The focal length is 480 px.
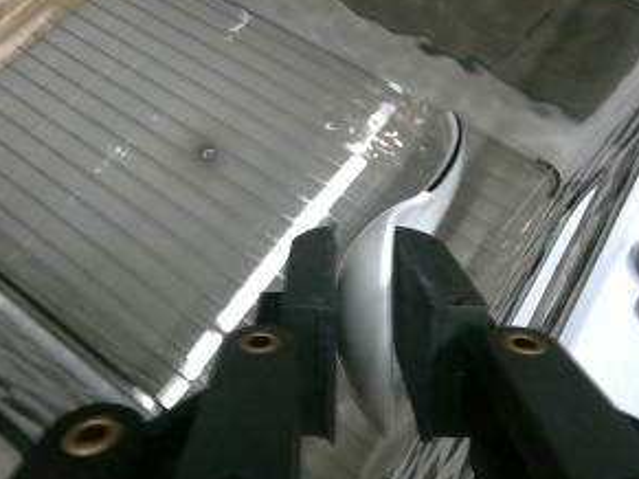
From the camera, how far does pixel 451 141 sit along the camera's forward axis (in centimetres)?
19.5

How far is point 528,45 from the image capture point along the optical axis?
0.171 meters

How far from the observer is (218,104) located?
21.0cm

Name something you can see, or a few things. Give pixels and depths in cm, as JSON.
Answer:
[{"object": "white spoon", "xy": [367, 297], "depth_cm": 9.6}]

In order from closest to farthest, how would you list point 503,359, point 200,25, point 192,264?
1. point 503,359
2. point 192,264
3. point 200,25

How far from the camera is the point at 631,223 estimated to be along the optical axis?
18.6cm

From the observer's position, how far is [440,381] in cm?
7.7

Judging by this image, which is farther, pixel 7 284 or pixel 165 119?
pixel 165 119

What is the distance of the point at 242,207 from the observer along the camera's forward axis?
192mm

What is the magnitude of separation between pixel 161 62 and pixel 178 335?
0.128 m

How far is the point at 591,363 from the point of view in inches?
6.57

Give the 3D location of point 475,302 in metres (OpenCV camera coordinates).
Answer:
(0.025, 0.010, 0.077)

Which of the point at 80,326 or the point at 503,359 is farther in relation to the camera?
the point at 80,326

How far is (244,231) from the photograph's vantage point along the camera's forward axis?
0.616 feet

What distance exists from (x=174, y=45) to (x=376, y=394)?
0.195m

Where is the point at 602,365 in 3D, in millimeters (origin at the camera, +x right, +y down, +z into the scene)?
(100, 44, 167)

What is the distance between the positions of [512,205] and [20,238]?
0.195 meters

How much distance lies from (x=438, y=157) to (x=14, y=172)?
0.178 meters
